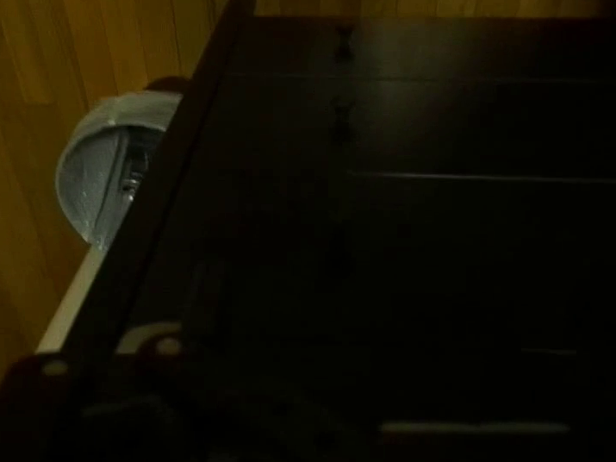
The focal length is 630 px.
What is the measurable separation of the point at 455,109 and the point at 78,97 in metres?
0.78

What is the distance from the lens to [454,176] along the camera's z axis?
1.976ft

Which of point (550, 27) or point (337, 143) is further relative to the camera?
point (550, 27)

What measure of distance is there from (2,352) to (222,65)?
4.128ft

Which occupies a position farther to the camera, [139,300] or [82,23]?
[82,23]

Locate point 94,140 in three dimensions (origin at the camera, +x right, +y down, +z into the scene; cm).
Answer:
(-34.6, -14.7, 100.5)

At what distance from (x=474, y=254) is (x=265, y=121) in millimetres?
289

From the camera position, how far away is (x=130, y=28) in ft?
3.60

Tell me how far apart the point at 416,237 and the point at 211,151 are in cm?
23.5

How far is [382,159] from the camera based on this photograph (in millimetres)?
626

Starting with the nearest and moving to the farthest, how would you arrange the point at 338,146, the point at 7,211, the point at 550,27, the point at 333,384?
the point at 333,384 < the point at 338,146 < the point at 550,27 < the point at 7,211

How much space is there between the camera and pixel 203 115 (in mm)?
698

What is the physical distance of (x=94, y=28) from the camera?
3.608 feet

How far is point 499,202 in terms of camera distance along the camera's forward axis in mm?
568

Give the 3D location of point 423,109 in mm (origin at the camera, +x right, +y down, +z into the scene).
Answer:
(128, -135, 710)

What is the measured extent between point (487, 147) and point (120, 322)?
1.305 feet

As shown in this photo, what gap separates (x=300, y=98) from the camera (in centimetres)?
73.6

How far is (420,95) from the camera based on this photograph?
0.74 m

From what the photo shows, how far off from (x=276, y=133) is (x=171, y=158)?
0.387 feet

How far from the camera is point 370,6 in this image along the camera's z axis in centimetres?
104.6

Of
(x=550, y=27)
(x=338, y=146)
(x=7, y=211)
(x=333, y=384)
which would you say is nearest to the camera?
(x=333, y=384)

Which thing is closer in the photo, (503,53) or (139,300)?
(139,300)

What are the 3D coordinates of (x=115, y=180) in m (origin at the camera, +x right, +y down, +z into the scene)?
(-0.322, -0.084, 1.039)
